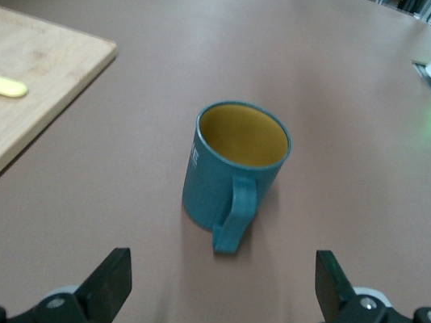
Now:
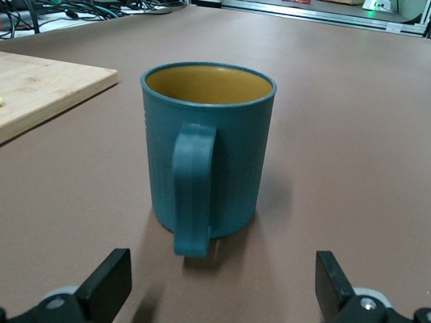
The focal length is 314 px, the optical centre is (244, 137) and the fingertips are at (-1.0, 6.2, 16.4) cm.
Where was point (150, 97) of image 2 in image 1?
[207, 152]
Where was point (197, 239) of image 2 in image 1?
[232, 243]
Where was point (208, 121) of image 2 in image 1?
[250, 175]
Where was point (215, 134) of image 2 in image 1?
[255, 185]
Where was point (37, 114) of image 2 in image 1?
[61, 103]
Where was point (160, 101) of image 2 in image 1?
[216, 159]
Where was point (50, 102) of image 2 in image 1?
[69, 90]
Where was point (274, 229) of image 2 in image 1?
[269, 224]
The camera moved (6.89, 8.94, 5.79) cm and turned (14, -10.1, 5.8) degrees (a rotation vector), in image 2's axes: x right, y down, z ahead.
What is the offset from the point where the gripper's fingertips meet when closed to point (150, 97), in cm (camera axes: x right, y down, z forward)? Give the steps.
Same point in image 1: (207, 152)
Lens distortion: small
Corrected for the turn = (207, 152) rotated by (-14, 10.1, -5.8) degrees = (268, 232)
Parallax in y = 232 − 97 = 135 px
Pixels from centre = 232 − 137 = 95 px
Depth = (focal length × move down − pixels from centre × move ahead) / parallax = (314 × 8.94 − 95 × 5.79) / 135 = (2807.16 − 550.05) / 135 = 2257.11 / 135 = 16.7 cm
Right of the camera = (x − centre x) × depth / focal length = (150 − 244) × 16.7 / 314 = -5.0 cm
Down from the camera = (y − centre y) × depth / focal length = (97 − 137) × 16.7 / 314 = -2.1 cm
Offset = (right, down, depth) − fingertips = (-5.0, -2.1, 16.7) − (-1.0, 6.2, 16.4) = (-4.0, -8.3, 0.3) cm
Between the fingers? no
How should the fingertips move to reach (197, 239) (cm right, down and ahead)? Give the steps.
Same point in image 1: (232, 243)
Lens distortion: small
Corrected for the turn = (232, 243) rotated by (-14, 10.1, -5.8) degrees = (306, 338)
Parallax in x = 306 − 197 = 109 px
Pixels from centre = 306 − 244 = 62 px
Depth = (focal length × move right − pixels from centre × move ahead) / parallax = (314 × 6.89 − 62 × 5.79) / 109 = (2163.46 − 358.98) / 109 = 1804.48 / 109 = 16.6 cm
Right of the camera = (x − centre x) × depth / focal length = (197 − 244) × 16.6 / 314 = -2.5 cm
Down from the camera = (y − centre y) × depth / focal length = (239 − 137) × 16.6 / 314 = 5.4 cm
Offset = (right, down, depth) − fingertips = (-2.5, 5.4, 16.6) − (-1.0, 6.2, 16.4) = (-1.5, -0.8, 0.2) cm
Between the fingers? yes
